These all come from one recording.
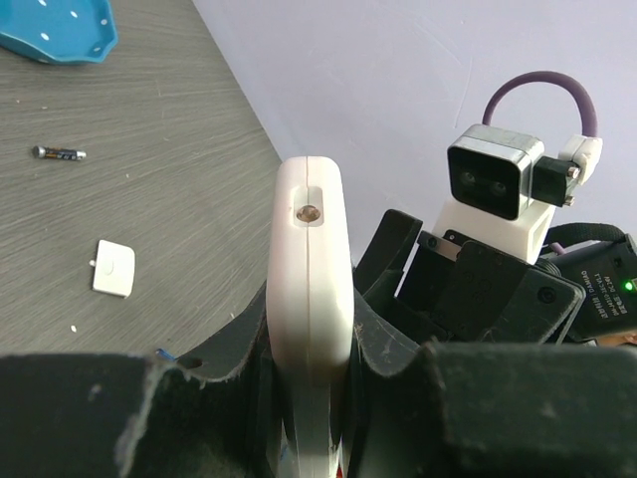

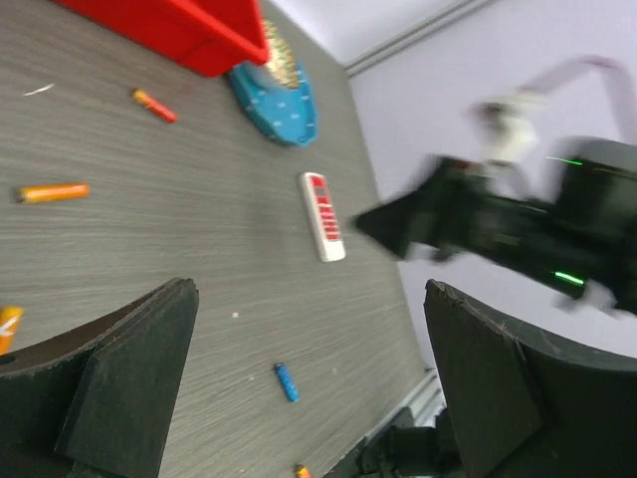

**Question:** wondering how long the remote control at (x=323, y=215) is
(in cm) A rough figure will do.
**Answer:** 13 cm

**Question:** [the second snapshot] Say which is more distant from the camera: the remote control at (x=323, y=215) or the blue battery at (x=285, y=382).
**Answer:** The remote control

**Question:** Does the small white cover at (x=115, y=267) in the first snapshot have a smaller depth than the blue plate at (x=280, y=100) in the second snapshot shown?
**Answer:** Yes

